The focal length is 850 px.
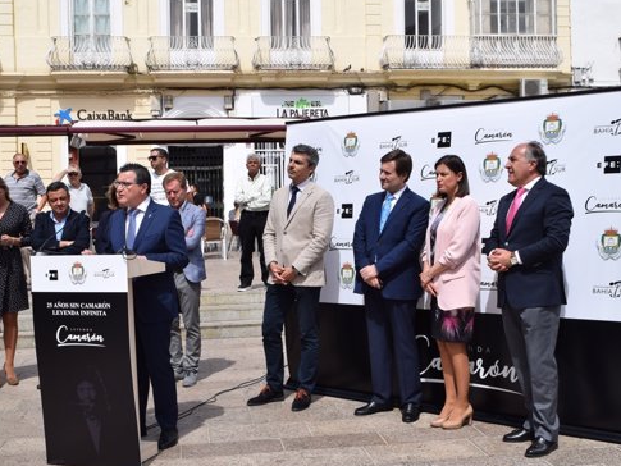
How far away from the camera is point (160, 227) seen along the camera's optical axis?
5772 mm

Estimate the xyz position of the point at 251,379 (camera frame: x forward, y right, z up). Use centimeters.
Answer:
(806, -56, -139)

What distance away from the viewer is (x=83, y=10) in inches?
879

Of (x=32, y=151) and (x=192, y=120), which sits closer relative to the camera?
(x=192, y=120)

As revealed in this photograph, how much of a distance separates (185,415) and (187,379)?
1.10 m

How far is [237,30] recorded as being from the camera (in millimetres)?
22710

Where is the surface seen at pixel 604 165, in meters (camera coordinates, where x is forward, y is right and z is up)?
(5.82, 1.97, 0.45)

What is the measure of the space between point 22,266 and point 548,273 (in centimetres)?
500

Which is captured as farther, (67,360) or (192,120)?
(192,120)

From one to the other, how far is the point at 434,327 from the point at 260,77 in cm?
1722

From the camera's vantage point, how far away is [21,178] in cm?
1143

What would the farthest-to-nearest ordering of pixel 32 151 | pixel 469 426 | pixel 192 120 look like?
pixel 32 151
pixel 192 120
pixel 469 426

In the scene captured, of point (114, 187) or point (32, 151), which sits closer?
point (114, 187)

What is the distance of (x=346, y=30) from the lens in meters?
23.1

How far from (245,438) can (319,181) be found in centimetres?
244

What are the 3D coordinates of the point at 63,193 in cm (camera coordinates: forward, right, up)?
(777, -227, 36)

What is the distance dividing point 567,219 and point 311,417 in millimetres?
2505

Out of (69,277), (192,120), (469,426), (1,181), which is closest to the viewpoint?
(69,277)

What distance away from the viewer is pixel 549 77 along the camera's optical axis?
2384 cm

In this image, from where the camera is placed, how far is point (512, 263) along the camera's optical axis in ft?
18.2

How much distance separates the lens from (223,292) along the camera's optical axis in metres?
11.3

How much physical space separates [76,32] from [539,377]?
19348mm

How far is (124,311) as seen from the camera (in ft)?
17.1
